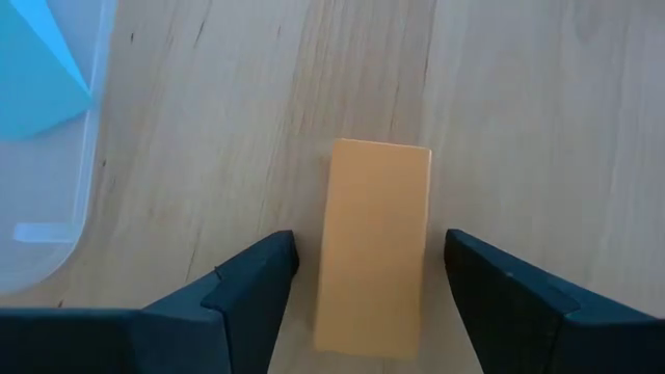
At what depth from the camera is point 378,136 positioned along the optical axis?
0.377 ft

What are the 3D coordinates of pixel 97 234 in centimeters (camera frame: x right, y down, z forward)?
(-7.9, 1.4, 11.0)

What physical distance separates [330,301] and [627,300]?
9.7 centimetres

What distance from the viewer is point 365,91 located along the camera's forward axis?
0.385 feet

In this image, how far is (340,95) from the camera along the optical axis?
0.117 meters

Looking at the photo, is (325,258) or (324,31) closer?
(325,258)

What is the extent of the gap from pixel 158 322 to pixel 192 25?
0.113 metres

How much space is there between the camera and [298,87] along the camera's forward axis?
117 millimetres

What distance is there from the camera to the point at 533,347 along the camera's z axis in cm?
6.6

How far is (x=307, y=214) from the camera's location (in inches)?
4.37

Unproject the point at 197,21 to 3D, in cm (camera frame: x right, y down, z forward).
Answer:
(-5.0, -6.2, 12.1)

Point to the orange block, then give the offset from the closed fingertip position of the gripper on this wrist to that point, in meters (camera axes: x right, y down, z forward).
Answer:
(371,244), offset (0.000, -0.004, -0.016)

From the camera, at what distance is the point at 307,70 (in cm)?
11.8

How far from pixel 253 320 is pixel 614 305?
0.240ft

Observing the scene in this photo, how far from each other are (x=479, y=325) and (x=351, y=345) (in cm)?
3.4

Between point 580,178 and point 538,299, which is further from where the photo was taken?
point 580,178

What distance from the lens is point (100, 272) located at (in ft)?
0.353
